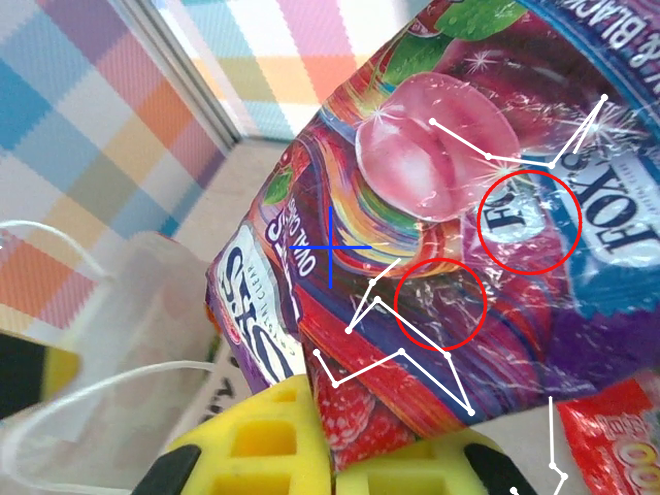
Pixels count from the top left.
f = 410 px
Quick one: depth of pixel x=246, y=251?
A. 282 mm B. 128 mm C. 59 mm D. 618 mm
B.
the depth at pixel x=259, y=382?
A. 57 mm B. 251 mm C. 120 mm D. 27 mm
C.
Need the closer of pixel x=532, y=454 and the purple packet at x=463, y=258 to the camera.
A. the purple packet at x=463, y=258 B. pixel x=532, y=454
A.
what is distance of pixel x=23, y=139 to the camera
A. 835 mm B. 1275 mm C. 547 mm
C.
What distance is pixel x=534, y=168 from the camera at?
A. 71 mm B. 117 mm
A.
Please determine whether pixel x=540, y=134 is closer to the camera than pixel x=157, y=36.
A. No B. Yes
B.
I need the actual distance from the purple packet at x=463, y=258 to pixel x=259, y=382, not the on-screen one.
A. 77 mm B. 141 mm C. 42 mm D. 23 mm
A.
